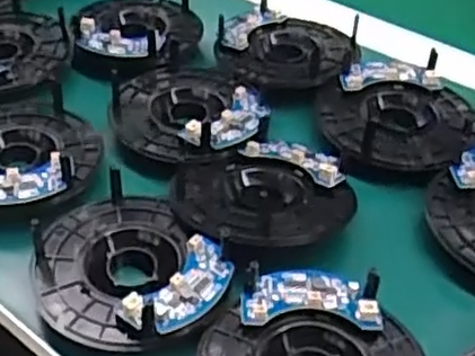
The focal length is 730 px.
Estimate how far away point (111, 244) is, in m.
0.36
